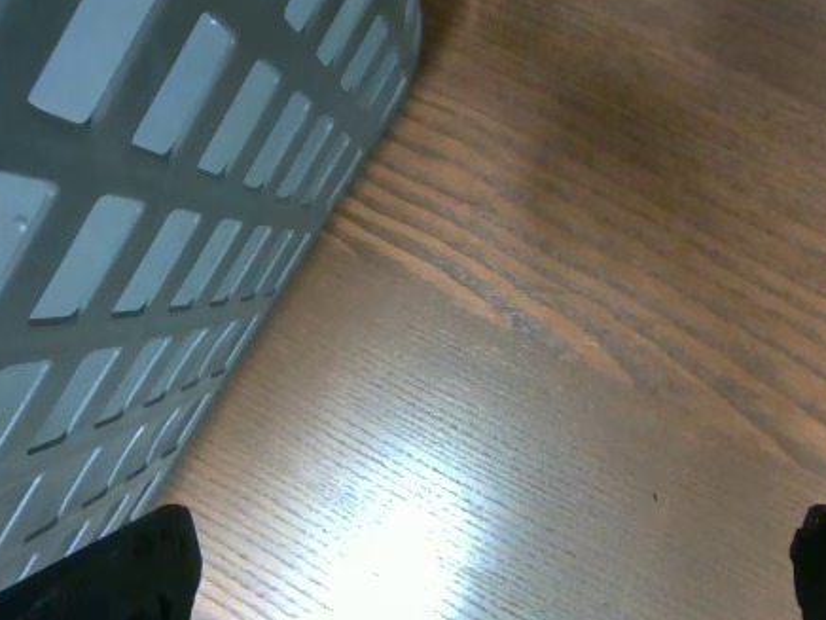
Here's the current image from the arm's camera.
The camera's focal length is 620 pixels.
- required lateral move for the grey basket at column 133, row 124: Left.
